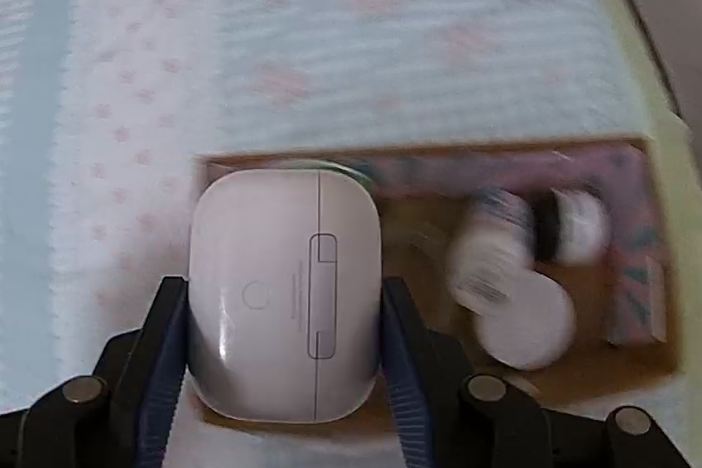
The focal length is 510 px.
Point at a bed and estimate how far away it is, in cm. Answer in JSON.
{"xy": [146, 63], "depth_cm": 46.3}
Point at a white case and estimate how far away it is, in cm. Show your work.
Position in the image: (285, 303)
Opposite edges: (189, 293), (381, 293)
Size in the image = 381 - 189 = 192 px
Physical size ≈ 4.2 cm
Depth = focal length × physical size / size in the image = 510 × 4.2 / 192 = 11.2 cm
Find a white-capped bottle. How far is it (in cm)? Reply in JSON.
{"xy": [523, 311], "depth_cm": 30.2}
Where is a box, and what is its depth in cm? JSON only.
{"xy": [661, 262], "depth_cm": 24.9}
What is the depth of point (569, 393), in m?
0.244
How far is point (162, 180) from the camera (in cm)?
42.4
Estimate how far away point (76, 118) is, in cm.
45.8
